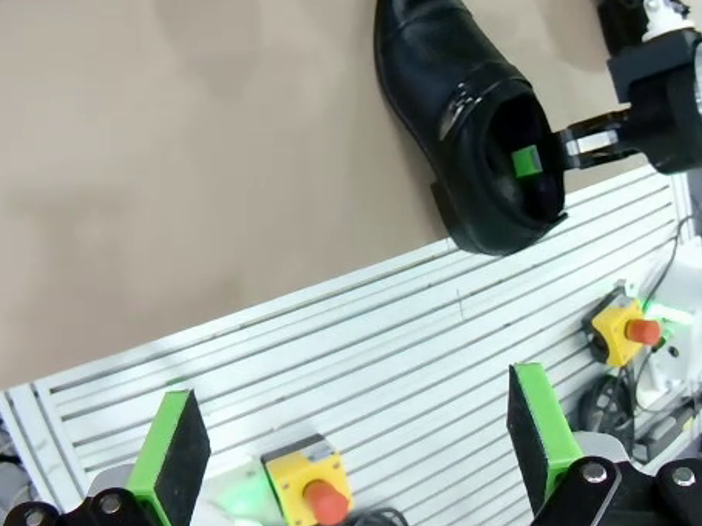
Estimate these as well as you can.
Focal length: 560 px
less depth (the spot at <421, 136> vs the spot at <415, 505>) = spot at <421, 136>
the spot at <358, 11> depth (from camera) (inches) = 17
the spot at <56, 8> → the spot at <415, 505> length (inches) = 27
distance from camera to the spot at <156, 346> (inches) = 21
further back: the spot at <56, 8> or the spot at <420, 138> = spot at <420, 138>
